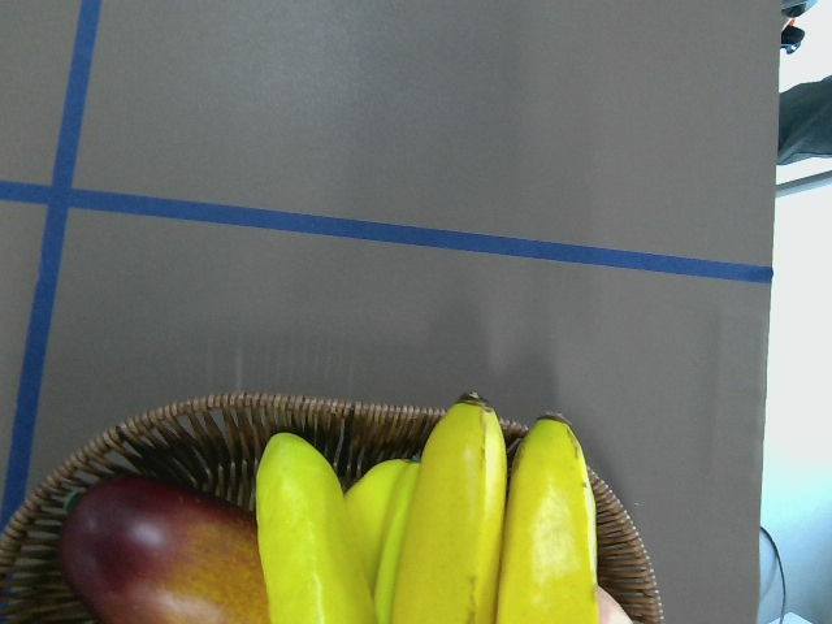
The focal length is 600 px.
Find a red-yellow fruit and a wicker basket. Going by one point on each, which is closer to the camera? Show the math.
Red-yellow fruit: at (135, 547), depth ≈ 24.4 cm
Wicker basket: at (195, 429), depth ≈ 28.3 cm
Depths: 24.4 < 28.3
Closer to the camera: red-yellow fruit
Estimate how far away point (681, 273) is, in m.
0.35
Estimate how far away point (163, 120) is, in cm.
32.0
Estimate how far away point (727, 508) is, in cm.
35.0
